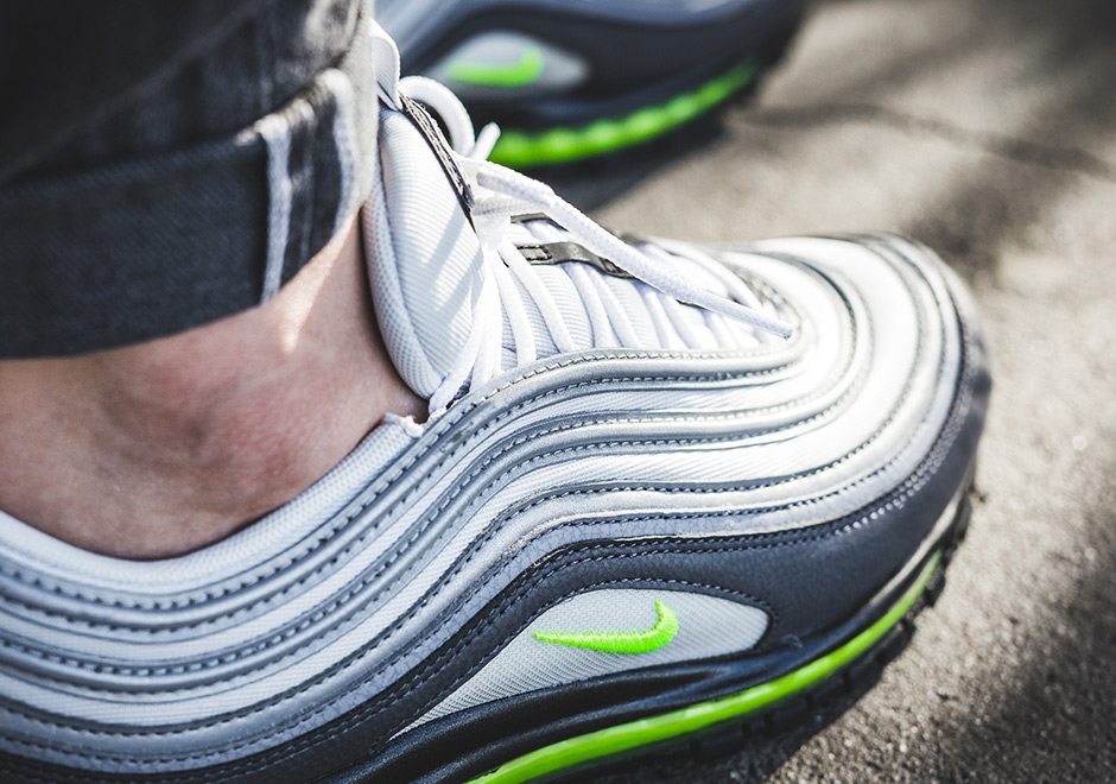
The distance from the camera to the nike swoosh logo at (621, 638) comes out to 14 inches.
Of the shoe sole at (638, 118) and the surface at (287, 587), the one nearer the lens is the surface at (287, 587).
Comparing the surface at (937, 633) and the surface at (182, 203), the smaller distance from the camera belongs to the surface at (182, 203).
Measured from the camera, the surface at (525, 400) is 13 inches away.
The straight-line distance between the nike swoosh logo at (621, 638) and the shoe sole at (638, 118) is 12 inches.
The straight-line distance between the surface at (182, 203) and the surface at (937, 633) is 9 inches.
